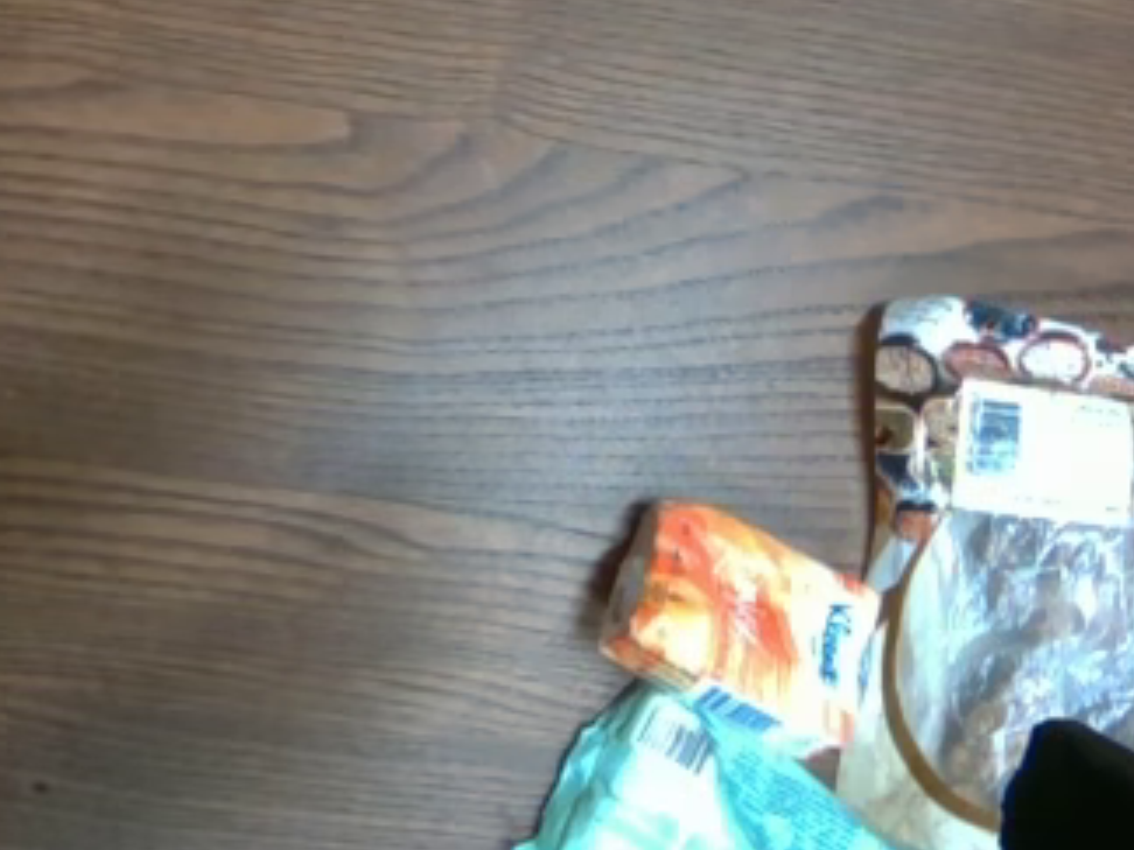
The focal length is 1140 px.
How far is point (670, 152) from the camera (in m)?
0.376
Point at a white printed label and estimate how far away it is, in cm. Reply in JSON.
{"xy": [1051, 452], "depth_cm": 34.1}
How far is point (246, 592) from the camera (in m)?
0.353
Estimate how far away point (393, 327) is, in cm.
36.3
